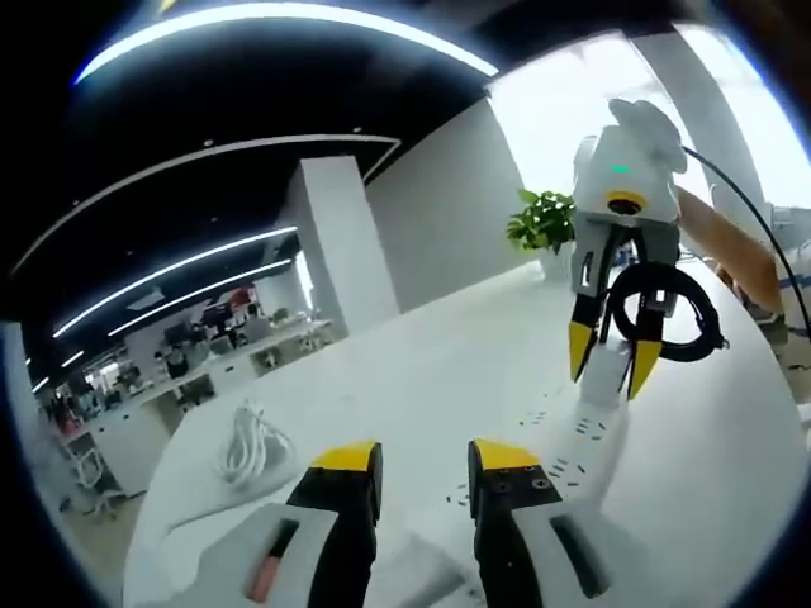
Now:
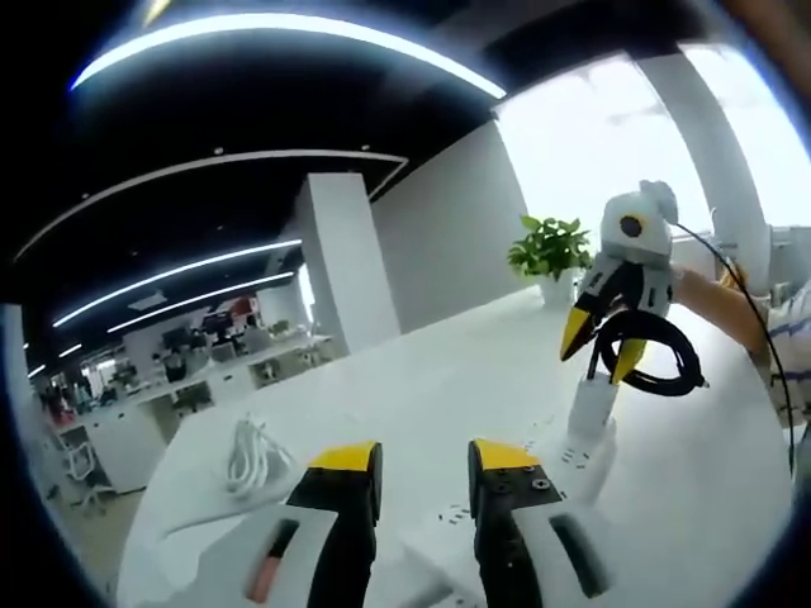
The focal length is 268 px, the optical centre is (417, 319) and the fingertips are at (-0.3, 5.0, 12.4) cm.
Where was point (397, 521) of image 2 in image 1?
[401, 508]
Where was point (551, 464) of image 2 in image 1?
[563, 437]
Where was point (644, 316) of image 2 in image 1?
[656, 268]
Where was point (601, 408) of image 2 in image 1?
[614, 375]
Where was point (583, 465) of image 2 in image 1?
[599, 436]
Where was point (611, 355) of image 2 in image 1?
[624, 317]
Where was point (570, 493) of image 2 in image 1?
[586, 468]
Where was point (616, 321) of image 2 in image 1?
[626, 276]
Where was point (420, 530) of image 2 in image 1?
[426, 514]
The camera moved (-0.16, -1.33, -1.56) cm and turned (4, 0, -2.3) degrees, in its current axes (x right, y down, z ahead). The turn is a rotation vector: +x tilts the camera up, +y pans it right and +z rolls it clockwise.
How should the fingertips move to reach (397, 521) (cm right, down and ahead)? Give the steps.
Same point in image 1: (401, 508)
Lens distortion: too large to triangulate
Depth by eye ≈ 17.9 cm
Right of the camera ≈ -1.8 cm
Down from the camera ≈ 17.1 cm
Offset = (right, down, depth) − fingertips = (-1.8, 17.1, 17.9) − (-0.3, 5.0, 12.4) = (-1.5, 12.1, 5.5) cm
Is that point where the fingertips would close? no
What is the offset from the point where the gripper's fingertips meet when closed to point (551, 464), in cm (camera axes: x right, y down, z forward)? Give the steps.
Same point in image 1: (563, 437)
Lens distortion: too large to triangulate
Depth by eye ≈ 17.7 cm
Right of the camera ≈ 11.0 cm
Down from the camera ≈ 11.9 cm
Offset = (right, down, depth) − fingertips = (11.0, 11.9, 17.7) − (-0.3, 5.0, 12.4) = (11.3, 6.9, 5.3) cm
Is that point where the fingertips would close? no
